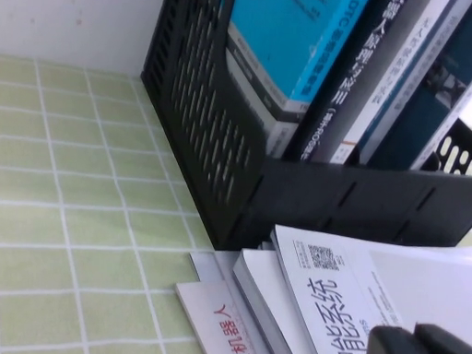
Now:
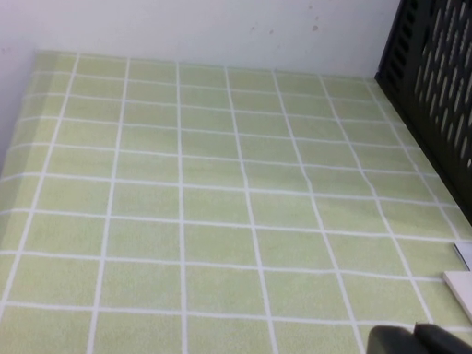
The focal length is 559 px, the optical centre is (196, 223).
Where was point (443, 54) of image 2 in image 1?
[194, 69]
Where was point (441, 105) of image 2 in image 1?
[190, 117]
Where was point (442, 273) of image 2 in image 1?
[174, 285]
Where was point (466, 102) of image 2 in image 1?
[208, 119]
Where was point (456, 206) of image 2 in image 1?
[197, 215]
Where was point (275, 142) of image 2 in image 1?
[29, 145]
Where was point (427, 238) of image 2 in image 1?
[167, 249]
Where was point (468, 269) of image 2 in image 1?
[199, 279]
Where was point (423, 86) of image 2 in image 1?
[178, 95]
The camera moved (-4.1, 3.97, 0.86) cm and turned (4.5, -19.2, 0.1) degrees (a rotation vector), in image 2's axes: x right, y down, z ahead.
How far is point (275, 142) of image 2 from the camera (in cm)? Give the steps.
Same point in image 1: (29, 145)
Lens distortion: small
Without the rotation = (29, 145) rotated by (-4.5, 19.2, -0.1) degrees = (222, 192)
Disparity in x = 222 - 275 = -53 px
Pixels from centre = 222 - 196 = 26 px
Depth = (focal length * move right - pixels from centre * move ahead) / disparity = (559 * (-4.1) - 26 * 0.86) / (-53) = (-2291.9 - 22.36) / (-53) = -2314.26 / (-53) = 43.7 cm
